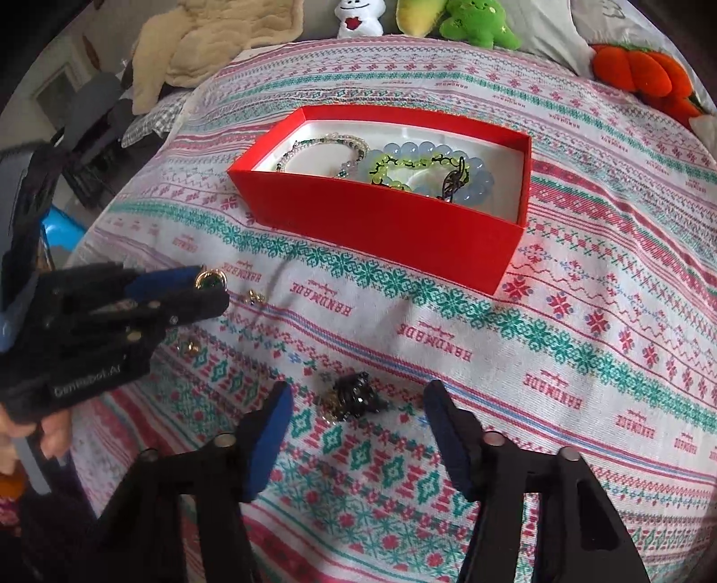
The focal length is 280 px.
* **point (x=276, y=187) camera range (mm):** 143
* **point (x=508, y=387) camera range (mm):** 117
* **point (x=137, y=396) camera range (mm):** 139
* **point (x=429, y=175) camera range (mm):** 137
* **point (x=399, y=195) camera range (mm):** 111
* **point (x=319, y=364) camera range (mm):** 143
